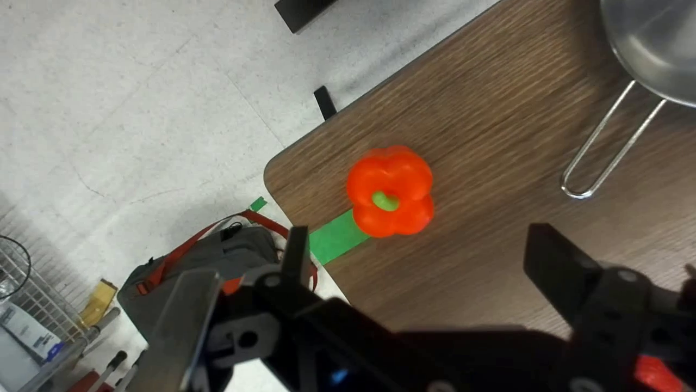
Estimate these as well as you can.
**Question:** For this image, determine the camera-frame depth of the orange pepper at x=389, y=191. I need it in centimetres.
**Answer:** about 20.3 centimetres

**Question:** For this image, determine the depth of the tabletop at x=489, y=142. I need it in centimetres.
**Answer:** about 25.2 centimetres

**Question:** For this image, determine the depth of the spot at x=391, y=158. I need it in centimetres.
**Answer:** about 21.0 centimetres

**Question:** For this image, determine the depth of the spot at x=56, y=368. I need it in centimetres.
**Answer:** about 100.0 centimetres

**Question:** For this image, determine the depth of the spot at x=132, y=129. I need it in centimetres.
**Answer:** about 96.3 centimetres

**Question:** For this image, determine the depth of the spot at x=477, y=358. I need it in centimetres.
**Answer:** about 8.7 centimetres

